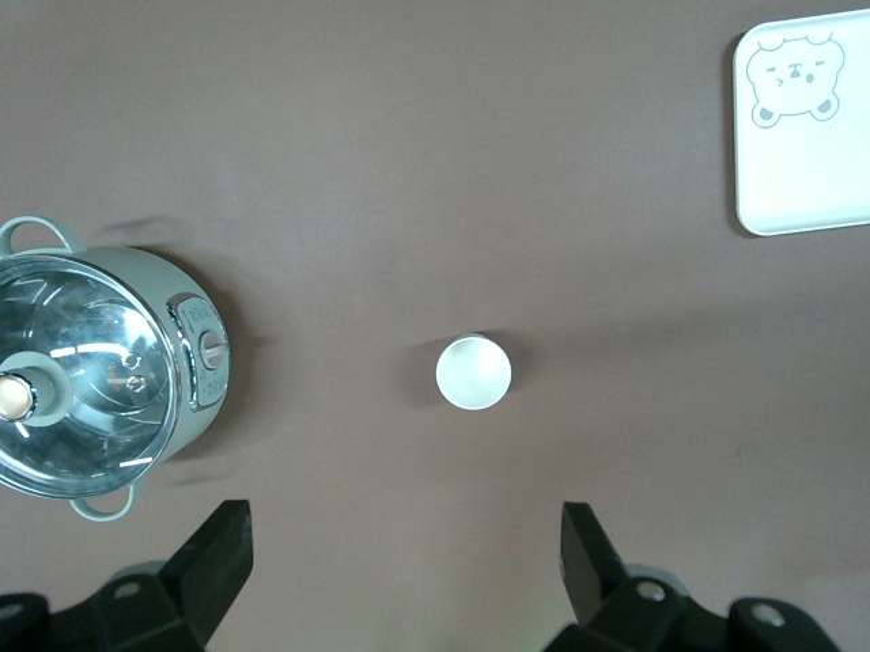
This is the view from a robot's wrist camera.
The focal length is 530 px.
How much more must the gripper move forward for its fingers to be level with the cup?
41.0 cm
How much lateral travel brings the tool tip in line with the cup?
right: 4.5 cm
